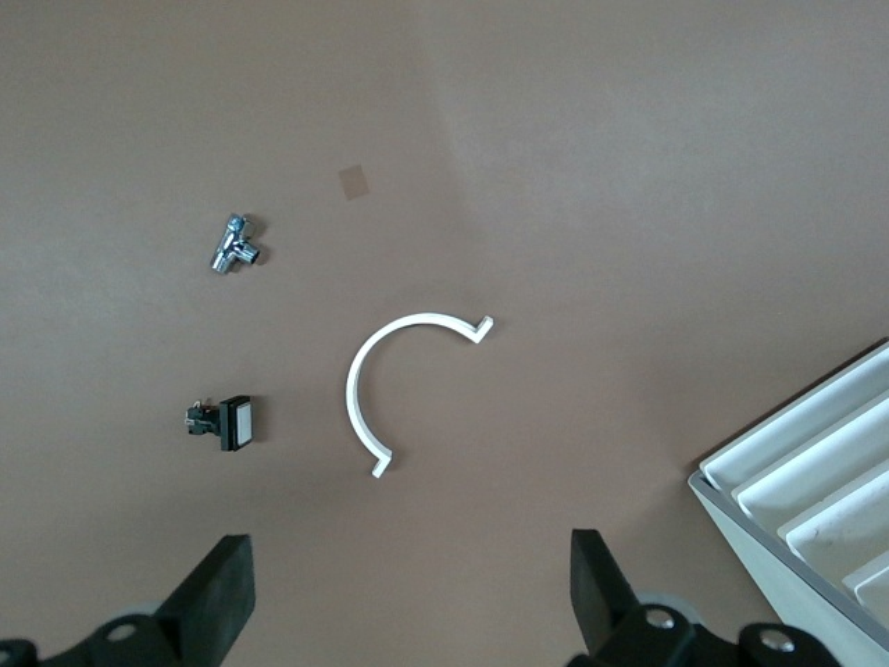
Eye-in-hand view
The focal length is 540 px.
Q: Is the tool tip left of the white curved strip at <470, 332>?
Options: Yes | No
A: Yes
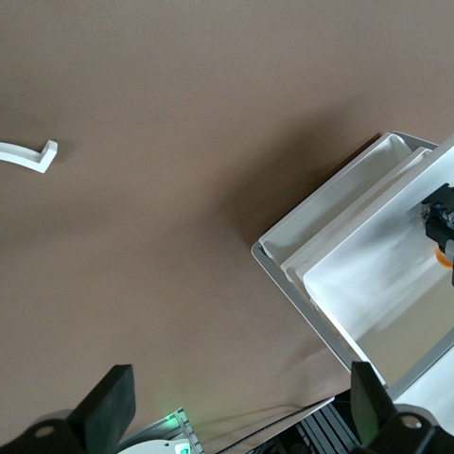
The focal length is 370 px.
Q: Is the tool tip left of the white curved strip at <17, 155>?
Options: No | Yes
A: No
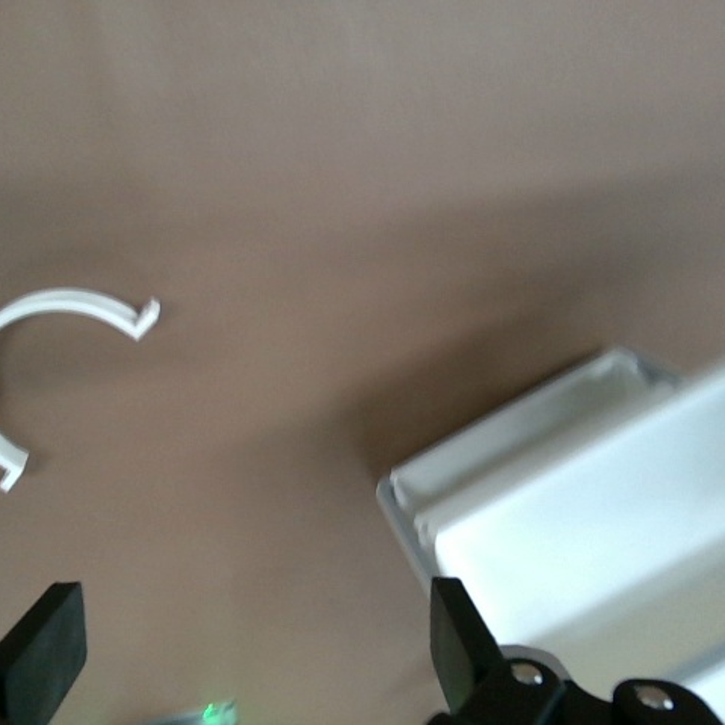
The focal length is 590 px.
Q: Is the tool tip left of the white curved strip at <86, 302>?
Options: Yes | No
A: No
